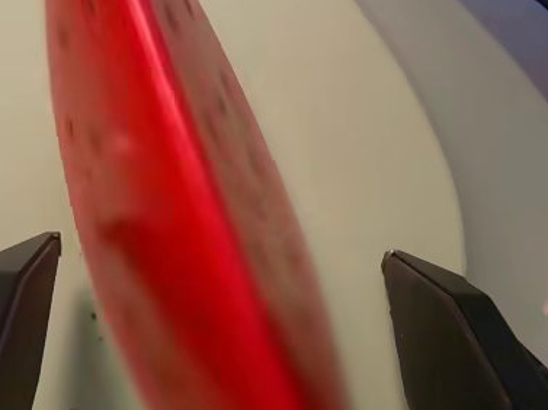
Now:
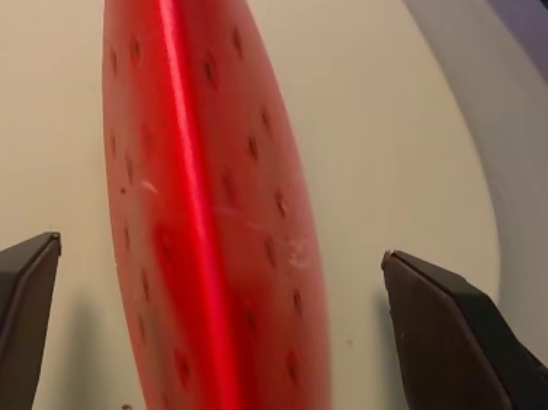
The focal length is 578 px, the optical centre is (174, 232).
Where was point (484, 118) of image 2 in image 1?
[434, 80]
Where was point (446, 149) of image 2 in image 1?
[394, 113]
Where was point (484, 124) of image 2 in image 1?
[435, 86]
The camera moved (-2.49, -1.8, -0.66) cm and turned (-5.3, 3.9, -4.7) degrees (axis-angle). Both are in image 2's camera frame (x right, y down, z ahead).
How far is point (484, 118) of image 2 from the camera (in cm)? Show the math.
Match in image 1: (434, 80)
Lens distortion: small
With the camera's turn undone = (434, 80) rotated by (5.3, -3.9, 4.7) degrees = (408, 47)
Parallax in x = 408 - 484 = -76 px
Pixels from centre = 408 - 174 = 234 px
Depth = (focal length * move right - pixels from centre * move ahead) / parallax = (578 * (-2.49) - 234 * (-0.66)) / (-76) = (-1439.22 - (-154.44)) / (-76) = -1284.78 / (-76) = 16.9 cm
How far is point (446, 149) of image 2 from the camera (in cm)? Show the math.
Match in image 1: (394, 113)
Lens distortion: small
With the camera's turn undone = (394, 113) rotated by (5.3, -3.9, 4.7) degrees = (365, 77)
Parallax in x = 365 - 446 = -81 px
Pixels from centre = 365 - 174 = 191 px
Depth = (focal length * move right - pixels from centre * move ahead) / parallax = (578 * (-2.49) - 191 * (-0.66)) / (-81) = (-1439.22 - (-126.06)) / (-81) = -1313.16 / (-81) = 16.2 cm
